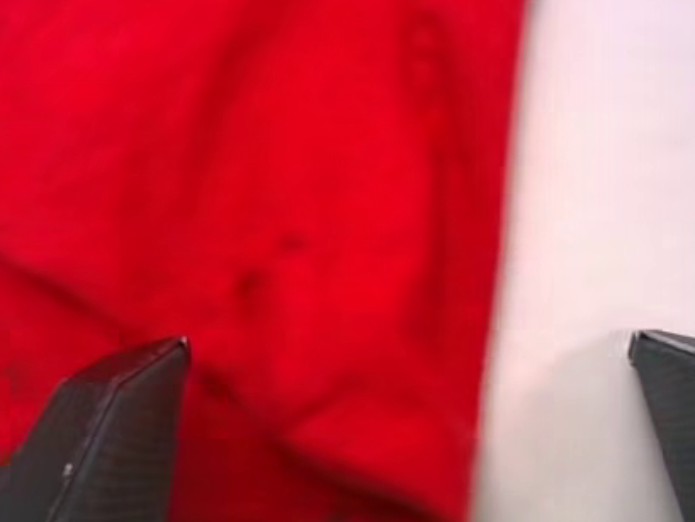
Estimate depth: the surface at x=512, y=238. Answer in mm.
Looks like 111 mm.
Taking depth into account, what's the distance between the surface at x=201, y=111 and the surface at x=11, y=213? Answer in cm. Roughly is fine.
Around 4 cm, point to point.
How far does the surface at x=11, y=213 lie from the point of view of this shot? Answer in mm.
110 mm or so.
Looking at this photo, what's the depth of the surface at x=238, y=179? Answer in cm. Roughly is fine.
Depth: 11 cm.
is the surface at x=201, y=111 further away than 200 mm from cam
No
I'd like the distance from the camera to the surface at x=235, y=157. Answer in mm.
That's 114 mm.
